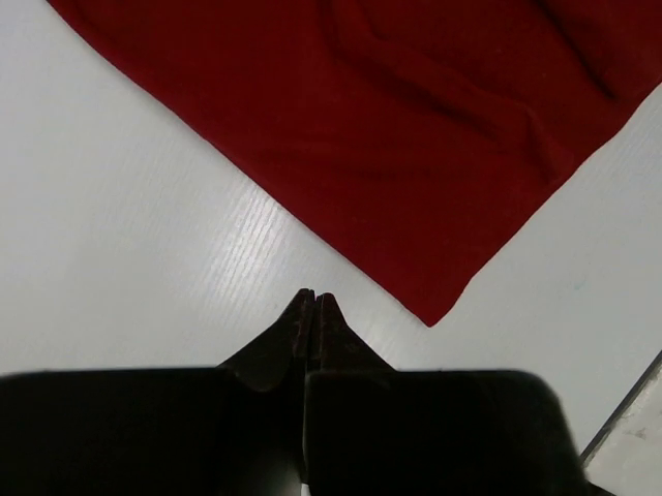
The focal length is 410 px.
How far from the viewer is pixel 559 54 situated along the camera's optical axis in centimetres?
21.9

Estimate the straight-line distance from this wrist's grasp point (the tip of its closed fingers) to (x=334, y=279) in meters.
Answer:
0.102

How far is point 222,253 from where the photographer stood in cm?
24.7

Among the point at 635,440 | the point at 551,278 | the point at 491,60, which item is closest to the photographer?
the point at 491,60

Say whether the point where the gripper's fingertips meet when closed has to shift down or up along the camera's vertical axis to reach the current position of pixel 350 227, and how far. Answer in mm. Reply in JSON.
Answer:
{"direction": "up", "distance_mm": 32}

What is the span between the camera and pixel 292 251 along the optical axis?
247 millimetres

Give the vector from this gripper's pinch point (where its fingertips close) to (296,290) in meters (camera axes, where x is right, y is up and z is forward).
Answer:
(-0.018, -0.007, 0.103)

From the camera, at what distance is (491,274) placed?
0.823 feet

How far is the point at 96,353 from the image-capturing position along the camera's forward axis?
0.861ft

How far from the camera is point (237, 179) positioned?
0.238m

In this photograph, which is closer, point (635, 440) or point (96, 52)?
point (96, 52)

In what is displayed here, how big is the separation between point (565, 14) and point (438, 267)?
0.152 meters

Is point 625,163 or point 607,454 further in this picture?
point 607,454

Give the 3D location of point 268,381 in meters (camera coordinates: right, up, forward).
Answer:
(-0.011, -0.022, 0.070)

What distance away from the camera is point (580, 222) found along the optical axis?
0.244 meters

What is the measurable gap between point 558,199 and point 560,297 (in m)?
0.062

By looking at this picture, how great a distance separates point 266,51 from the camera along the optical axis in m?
0.219

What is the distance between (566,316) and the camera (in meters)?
0.257

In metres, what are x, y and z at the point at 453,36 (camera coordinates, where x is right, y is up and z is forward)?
(0.065, 0.118, 0.218)

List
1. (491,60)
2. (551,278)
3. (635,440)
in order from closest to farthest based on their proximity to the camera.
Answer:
1. (491,60)
2. (551,278)
3. (635,440)

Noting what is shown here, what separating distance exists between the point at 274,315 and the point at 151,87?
0.494ft

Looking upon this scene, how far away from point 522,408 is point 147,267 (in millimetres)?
254

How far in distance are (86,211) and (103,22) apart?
0.106 metres

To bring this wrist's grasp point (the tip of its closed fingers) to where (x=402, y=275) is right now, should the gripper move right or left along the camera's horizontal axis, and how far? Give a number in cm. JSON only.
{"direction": "right", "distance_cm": 4.8}

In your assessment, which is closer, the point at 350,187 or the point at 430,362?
the point at 350,187

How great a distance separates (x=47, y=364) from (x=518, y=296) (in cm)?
31.0

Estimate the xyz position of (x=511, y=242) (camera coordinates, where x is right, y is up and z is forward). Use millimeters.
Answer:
(108, 7, 246)
